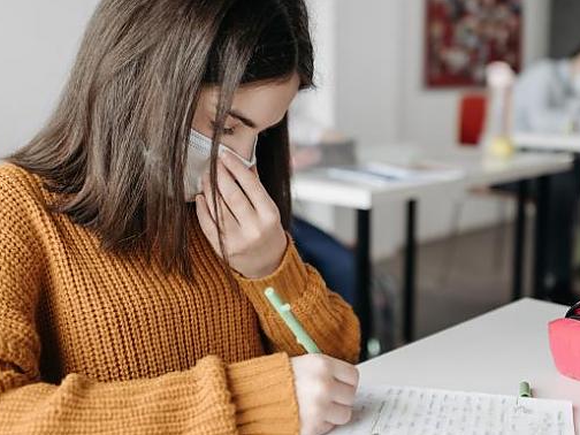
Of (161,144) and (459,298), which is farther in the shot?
(459,298)

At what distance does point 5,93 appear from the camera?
2.47m

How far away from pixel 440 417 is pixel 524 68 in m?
4.87

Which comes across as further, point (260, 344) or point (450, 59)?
point (450, 59)

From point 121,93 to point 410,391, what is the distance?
0.44m

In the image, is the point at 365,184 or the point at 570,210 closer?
the point at 365,184

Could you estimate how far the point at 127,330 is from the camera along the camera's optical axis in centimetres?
94

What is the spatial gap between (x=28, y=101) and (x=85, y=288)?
68.9 inches

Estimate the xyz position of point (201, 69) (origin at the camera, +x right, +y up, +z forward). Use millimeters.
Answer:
(-88, 148, 854)

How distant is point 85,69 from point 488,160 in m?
2.02

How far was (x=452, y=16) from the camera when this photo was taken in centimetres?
473

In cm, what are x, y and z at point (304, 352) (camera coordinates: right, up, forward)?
(2, -17, 108)

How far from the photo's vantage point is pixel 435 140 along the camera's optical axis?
15.8ft

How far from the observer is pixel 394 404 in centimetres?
87

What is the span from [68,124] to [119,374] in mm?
284

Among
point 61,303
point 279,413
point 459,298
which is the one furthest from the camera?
point 459,298

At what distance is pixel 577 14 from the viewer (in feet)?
17.3

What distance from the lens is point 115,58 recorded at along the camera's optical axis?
889 mm

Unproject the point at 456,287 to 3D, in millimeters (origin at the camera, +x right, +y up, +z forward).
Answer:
(754, -316, 3835)

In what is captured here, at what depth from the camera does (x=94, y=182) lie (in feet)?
3.02

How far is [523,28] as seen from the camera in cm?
530

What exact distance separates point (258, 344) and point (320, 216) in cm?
302

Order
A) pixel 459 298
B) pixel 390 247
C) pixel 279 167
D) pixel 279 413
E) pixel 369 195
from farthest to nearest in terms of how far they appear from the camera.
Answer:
1. pixel 390 247
2. pixel 459 298
3. pixel 369 195
4. pixel 279 167
5. pixel 279 413
